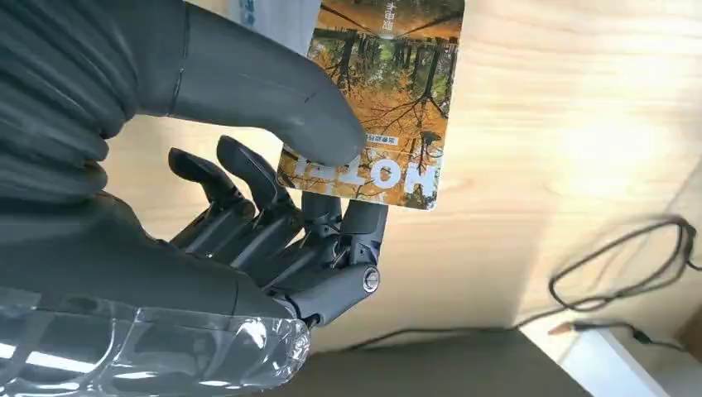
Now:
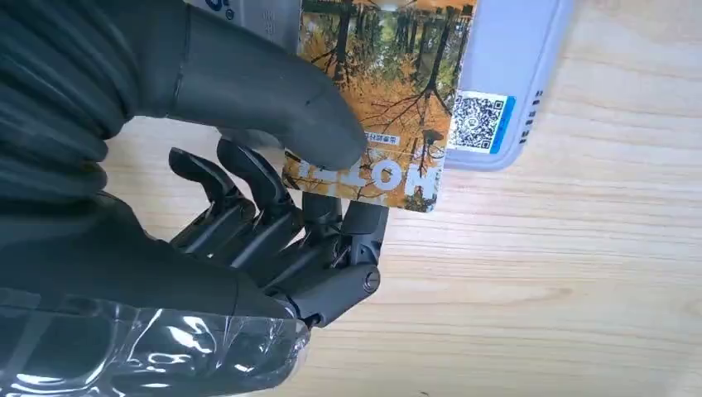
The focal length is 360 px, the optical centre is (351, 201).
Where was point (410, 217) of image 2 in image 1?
hidden
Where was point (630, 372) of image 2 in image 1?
[514, 241]
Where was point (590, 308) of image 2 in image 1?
[487, 192]
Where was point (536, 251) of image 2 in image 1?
[451, 150]
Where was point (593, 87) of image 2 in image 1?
[478, 27]
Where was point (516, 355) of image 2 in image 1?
[442, 238]
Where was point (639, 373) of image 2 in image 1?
[519, 241]
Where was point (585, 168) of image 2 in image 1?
[477, 84]
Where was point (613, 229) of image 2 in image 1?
[496, 129]
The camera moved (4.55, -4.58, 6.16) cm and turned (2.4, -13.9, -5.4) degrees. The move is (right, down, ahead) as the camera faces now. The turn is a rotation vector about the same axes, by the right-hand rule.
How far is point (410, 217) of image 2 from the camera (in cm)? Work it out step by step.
In image 1: hidden, so can't triangulate
Depth ≈ 18.6 cm
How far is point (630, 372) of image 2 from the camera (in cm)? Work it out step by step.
In image 1: (514, 241)
Lens distortion: small
Corrected for the turn = (514, 241) rotated by (-2.4, 13.9, 5.4) degrees = (630, 286)
Shift in y = 286 - 372 = -86 px
Pixels from centre = 286 - 201 = 85 px
Depth = (focal length * move down - pixels from centre * move ahead) / shift = (360 * (-4.58) - 85 * 6.16) / (-86) = (-1648.8 - 523.6) / (-86) = -2172.4 / (-86) = 25.3 cm
